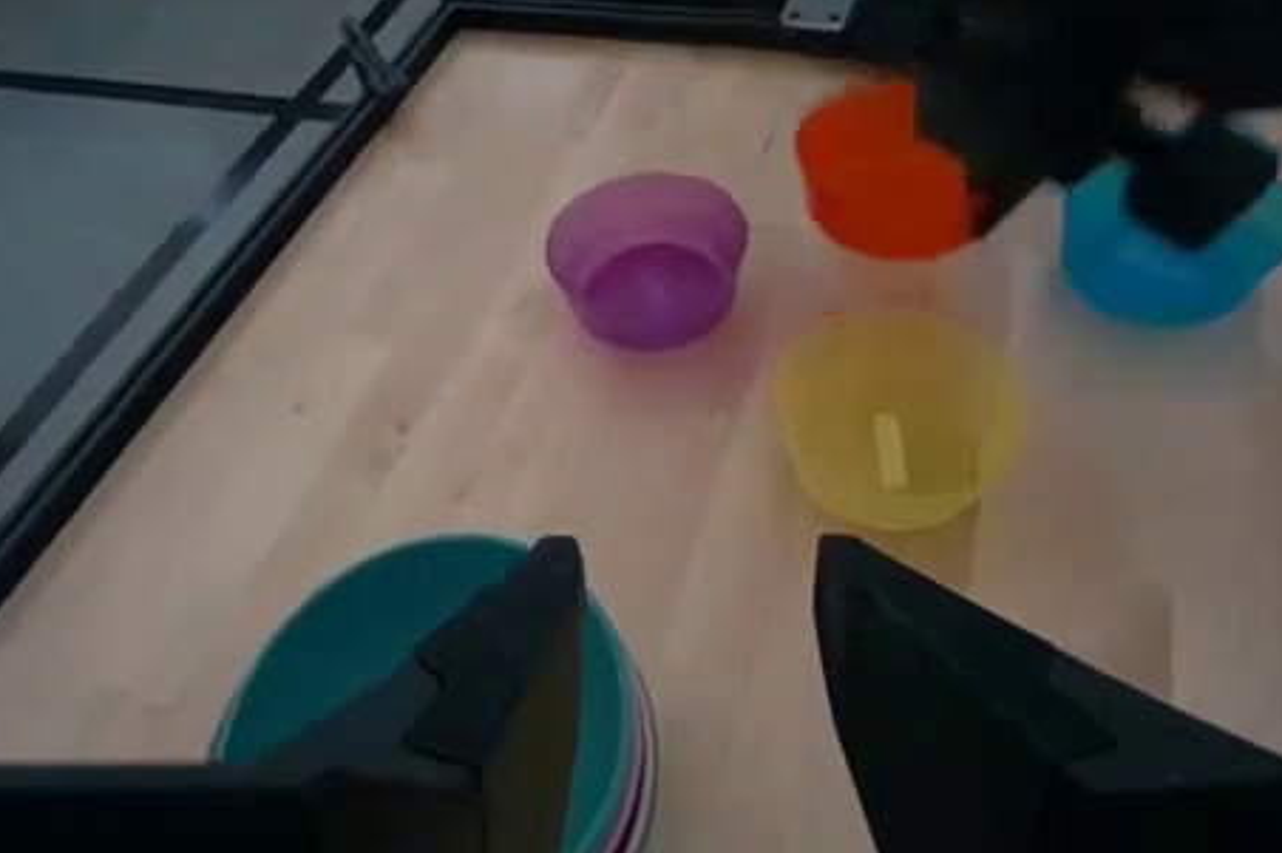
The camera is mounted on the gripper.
Input: Estimate the width of the purple bowl at (648, 239): is it above 7 centimetres? Answer yes or no.
Output: yes
Input: Someone wants to drag the yellow bowl at (897, 395) to the purple bowl at (648, 239). Do they drag it right or left in the picture?
Output: left
Input: I'm curious, is the yellow bowl at (897, 395) narrower than 6.1 centimetres? Answer yes or no.
Output: no
Input: As seen in the frame, should the purple bowl at (648, 239) be carried up or down to reach the yellow bowl at (897, 395)?
Output: down
